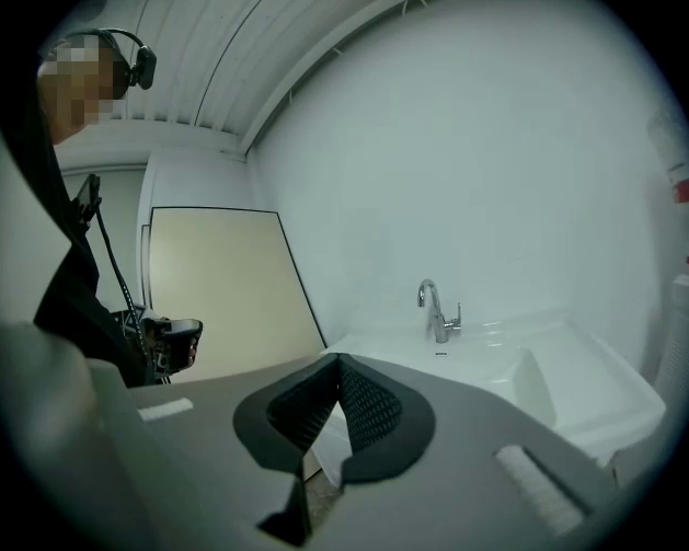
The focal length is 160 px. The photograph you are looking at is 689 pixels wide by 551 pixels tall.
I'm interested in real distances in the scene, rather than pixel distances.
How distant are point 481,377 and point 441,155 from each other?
2.637ft

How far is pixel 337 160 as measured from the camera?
85.1 cm

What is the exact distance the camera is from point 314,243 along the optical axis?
1.05m

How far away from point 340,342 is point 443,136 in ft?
3.65

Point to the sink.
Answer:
(489,356)

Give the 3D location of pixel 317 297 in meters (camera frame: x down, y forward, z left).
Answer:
(0.149, 1.108, 0.186)

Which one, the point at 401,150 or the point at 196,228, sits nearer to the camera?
the point at 401,150

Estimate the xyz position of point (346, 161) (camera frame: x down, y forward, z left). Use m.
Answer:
(-0.636, 0.817, -0.014)

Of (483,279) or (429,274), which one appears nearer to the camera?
(483,279)

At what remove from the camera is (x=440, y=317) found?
584 millimetres

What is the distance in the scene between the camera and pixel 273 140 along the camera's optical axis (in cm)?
125.1

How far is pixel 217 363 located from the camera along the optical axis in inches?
25.32

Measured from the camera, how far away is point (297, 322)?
40.86 inches

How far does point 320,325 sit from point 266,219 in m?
0.91

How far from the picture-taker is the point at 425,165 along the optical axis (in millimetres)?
583

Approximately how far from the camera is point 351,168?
80.6 centimetres

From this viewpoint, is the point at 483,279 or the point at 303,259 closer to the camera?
the point at 483,279

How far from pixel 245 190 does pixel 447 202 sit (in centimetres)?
182.6
